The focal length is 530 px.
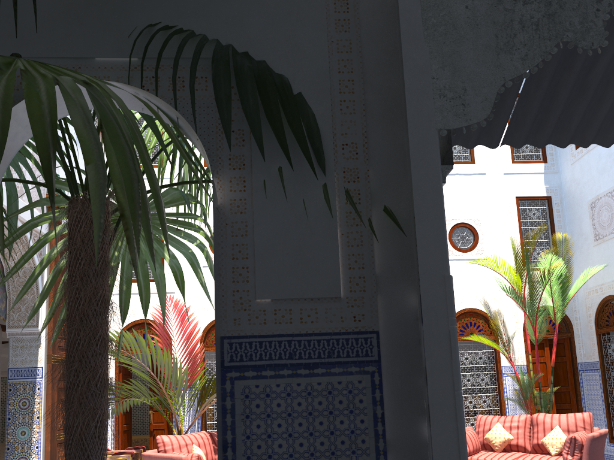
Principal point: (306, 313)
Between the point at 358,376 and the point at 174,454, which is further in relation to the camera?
the point at 174,454

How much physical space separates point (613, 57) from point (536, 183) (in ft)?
15.9

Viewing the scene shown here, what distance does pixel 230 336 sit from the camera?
5.07ft

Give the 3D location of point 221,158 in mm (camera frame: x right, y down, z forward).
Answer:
(-264, -478, 1623)

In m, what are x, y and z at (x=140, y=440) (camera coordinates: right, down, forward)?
(-2.37, 1.82, 7.47)

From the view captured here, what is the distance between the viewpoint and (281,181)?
5.23ft

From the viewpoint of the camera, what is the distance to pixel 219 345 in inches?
59.8

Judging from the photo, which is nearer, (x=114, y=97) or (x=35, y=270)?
(x=114, y=97)

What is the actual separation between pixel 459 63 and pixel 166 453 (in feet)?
12.5

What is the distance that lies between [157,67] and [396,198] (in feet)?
2.67

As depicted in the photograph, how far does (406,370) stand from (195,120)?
96 centimetres

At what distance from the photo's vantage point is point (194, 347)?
17.3ft

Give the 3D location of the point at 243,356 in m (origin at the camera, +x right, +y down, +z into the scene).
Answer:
(-0.19, 0.13, 1.54)

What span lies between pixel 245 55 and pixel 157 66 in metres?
0.28

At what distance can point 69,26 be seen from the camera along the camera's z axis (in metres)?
1.64

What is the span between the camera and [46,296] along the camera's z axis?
2.67 m

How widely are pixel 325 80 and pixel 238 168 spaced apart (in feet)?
1.33

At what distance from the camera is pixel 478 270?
6492 millimetres

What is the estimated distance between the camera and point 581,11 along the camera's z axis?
1.46m

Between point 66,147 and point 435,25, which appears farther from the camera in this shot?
point 66,147

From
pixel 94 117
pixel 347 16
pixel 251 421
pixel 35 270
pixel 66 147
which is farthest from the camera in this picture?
pixel 35 270

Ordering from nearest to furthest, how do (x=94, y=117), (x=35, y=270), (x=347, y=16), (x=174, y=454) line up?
(x=347, y=16) → (x=94, y=117) → (x=35, y=270) → (x=174, y=454)

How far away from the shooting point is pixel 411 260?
163cm
